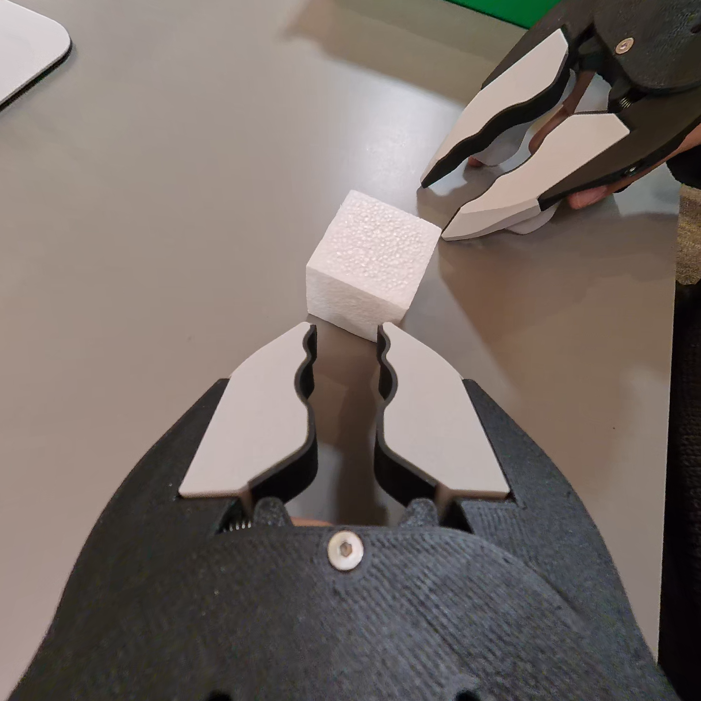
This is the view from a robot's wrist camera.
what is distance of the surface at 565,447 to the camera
16.4 cm

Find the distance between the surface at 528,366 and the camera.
17.8 cm

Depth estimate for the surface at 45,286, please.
16.3 cm

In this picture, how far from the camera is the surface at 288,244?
18.7 cm

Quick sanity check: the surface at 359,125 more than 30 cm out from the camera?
Nope

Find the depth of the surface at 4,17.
21.5 cm

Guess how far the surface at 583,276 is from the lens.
20.2 cm

